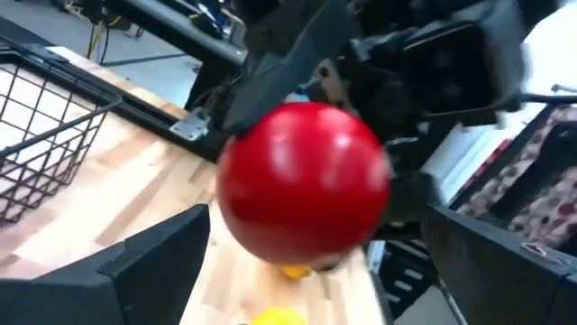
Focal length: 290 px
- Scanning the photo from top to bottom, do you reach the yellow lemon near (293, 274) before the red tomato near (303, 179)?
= no
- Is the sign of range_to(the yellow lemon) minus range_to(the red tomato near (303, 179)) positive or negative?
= positive
